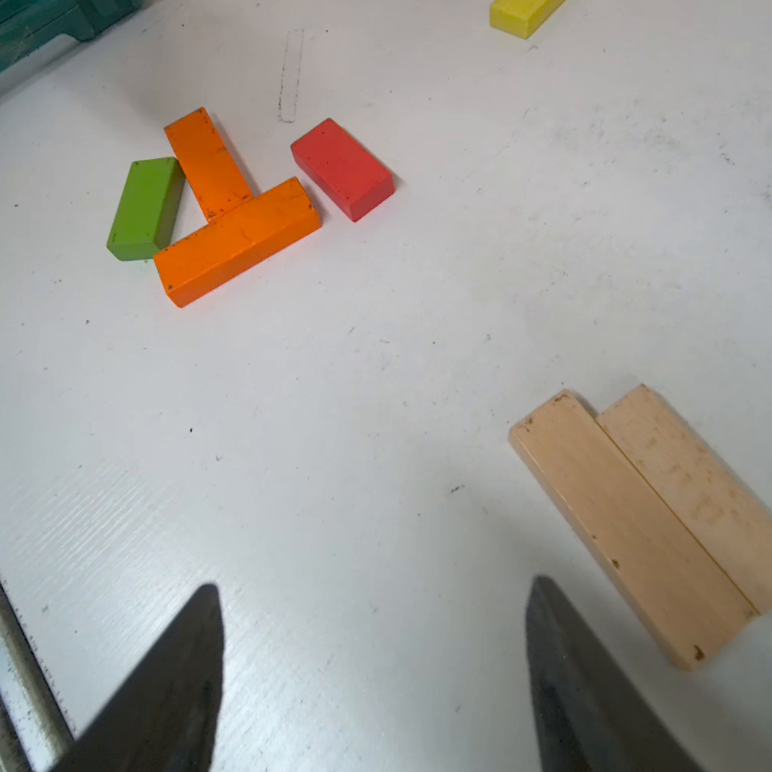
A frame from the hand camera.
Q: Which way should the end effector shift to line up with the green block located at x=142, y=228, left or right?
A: left
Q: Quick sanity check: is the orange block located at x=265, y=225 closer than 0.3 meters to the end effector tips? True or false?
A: true
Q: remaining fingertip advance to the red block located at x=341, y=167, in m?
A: 0.231
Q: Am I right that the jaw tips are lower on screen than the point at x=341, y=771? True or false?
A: false
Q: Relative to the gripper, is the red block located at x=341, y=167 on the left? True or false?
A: true
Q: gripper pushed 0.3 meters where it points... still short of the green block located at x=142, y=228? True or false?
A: false
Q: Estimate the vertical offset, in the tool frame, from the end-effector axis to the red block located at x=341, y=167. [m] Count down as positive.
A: -0.031
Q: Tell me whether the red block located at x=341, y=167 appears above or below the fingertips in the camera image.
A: above
